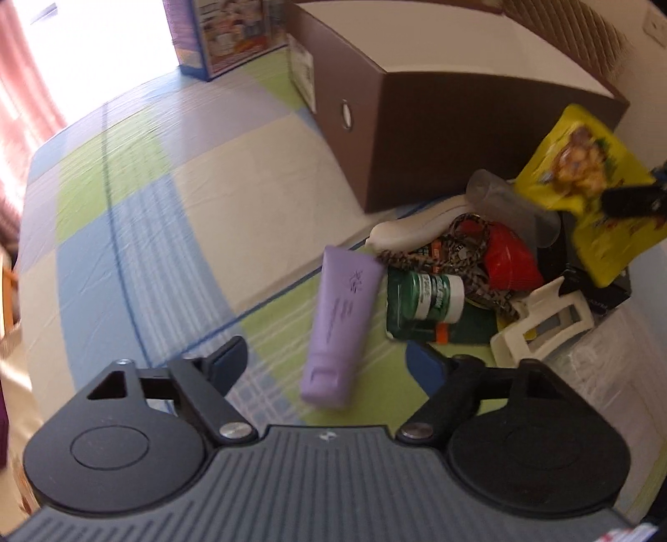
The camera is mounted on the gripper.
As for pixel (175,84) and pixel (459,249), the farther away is pixel (175,84).
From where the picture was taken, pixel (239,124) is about 302 mm away.
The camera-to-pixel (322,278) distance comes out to 208 mm.
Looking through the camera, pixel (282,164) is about 270 mm away.
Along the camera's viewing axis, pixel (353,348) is 173 mm out.
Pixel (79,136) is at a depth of 319 mm.
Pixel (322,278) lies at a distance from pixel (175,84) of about 386 mm.
